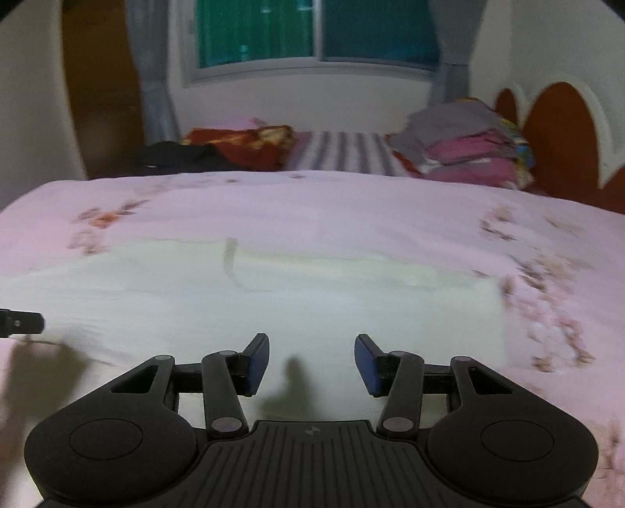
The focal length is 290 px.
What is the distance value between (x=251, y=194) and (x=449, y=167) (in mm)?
981

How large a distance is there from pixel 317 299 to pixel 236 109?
5.881 ft

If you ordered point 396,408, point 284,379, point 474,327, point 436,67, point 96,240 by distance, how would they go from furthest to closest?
point 436,67 > point 96,240 > point 474,327 > point 284,379 > point 396,408

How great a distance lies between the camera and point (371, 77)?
4.739ft

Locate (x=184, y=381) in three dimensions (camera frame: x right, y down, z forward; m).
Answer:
(-0.041, 0.036, 0.083)

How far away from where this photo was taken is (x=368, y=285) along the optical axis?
0.253m

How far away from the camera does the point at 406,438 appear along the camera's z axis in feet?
0.177

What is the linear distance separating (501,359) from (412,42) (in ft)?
6.150

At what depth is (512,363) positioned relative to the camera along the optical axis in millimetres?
187

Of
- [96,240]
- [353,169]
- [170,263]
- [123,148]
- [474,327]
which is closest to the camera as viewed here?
[474,327]

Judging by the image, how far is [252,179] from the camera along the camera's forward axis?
0.438 meters

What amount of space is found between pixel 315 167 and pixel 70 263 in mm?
1038

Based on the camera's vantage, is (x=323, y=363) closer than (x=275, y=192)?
Yes

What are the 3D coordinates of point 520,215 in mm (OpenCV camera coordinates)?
(314, -80, 349)

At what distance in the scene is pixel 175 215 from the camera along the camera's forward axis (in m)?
0.353

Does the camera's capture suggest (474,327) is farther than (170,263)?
No

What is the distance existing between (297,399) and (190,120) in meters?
1.997

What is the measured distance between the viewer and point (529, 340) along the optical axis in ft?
0.657

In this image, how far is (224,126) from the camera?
1681 mm

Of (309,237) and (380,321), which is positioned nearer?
(380,321)

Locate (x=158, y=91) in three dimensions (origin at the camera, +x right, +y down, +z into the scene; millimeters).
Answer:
(-967, -1139, 1425)

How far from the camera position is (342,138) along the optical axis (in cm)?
151.1

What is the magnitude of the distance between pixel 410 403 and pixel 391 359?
32mm
